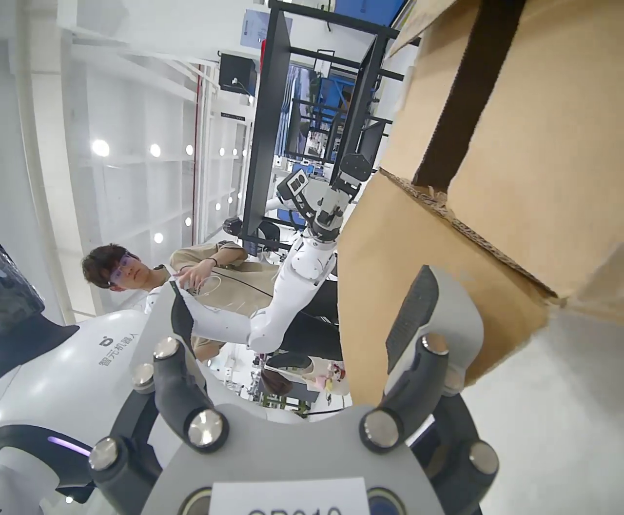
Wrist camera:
Is pixel (524, 428) or pixel (185, 367) the nearer one? Answer in a sentence.
Answer: Of pixel (524, 428) and pixel (185, 367), the shallower in depth is pixel (185, 367).
What is the distance between the camera and pixel (195, 434)? Answer in a sentence.
Answer: Along the camera's viewing axis, pixel (195, 434) is 61 mm out.
Pixel (370, 420): less than 100 mm from camera? Answer yes or no.
Answer: Yes.
Give the depth of pixel (126, 472) relative to the camera. Answer in a sentence.
Answer: Looking through the camera, pixel (126, 472) is about 62 mm away.
Distance of pixel (288, 441) from the lens? Answer in a sentence.
Answer: The camera sees pixel (288, 441) at a depth of 62 mm.
Estimate depth: pixel (204, 465). Answer in a sentence.
Answer: The distance from the camera to pixel (204, 465) is 60 mm.
